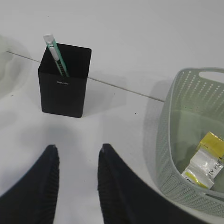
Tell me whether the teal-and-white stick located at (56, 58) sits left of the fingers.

yes

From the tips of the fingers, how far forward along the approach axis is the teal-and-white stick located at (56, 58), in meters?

~0.289 m

